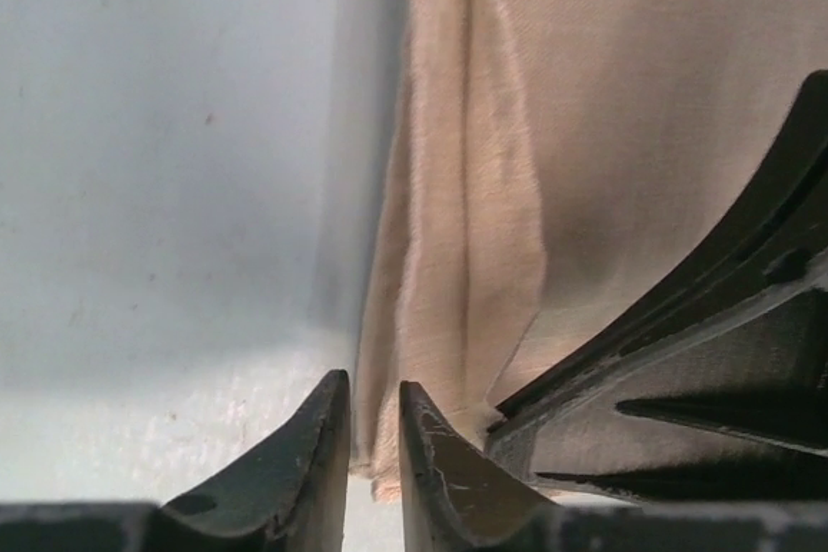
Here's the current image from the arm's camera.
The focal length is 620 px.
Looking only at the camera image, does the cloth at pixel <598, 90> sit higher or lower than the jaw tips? higher
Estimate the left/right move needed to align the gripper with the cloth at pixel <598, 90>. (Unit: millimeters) 64 right
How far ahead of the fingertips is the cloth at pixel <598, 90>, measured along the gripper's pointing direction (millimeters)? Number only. 76
